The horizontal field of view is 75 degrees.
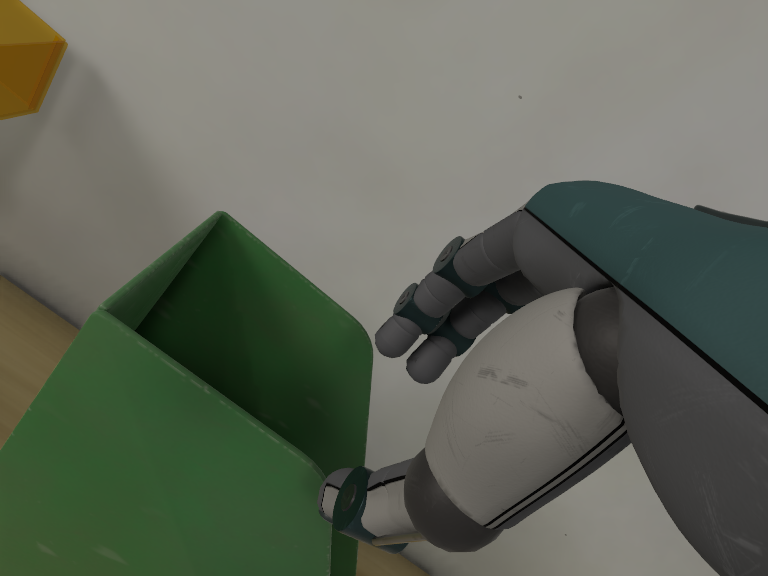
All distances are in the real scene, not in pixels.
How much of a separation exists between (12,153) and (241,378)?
1.005 feet

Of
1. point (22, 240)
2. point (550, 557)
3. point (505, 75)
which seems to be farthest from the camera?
point (550, 557)

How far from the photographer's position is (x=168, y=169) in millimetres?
403

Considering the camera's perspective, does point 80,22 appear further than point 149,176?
No

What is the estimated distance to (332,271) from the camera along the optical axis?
42.5 cm

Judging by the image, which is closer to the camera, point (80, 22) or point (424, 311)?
point (424, 311)

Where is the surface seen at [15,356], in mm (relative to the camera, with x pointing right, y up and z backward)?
(-323, -60, -441)

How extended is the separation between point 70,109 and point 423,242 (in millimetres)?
294

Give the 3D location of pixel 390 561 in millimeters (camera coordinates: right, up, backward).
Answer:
(7, -314, -578)

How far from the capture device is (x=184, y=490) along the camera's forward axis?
200mm

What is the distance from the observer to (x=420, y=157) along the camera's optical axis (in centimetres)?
36.7

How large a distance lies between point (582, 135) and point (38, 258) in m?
0.48

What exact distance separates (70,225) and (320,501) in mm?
409

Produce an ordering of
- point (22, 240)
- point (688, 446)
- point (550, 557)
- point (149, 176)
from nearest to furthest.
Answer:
point (688, 446) → point (149, 176) → point (22, 240) → point (550, 557)

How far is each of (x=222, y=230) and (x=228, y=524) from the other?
132mm

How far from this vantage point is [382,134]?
0.36 meters

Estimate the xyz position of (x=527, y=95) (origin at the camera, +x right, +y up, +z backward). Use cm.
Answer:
(9.6, 12.9, -33.6)

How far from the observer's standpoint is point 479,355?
0.09 metres

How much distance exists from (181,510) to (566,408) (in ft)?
0.60

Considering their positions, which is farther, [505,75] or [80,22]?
[80,22]

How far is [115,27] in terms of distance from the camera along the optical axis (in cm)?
35.6

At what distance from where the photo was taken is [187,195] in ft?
1.35

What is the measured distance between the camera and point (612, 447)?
0.08 metres
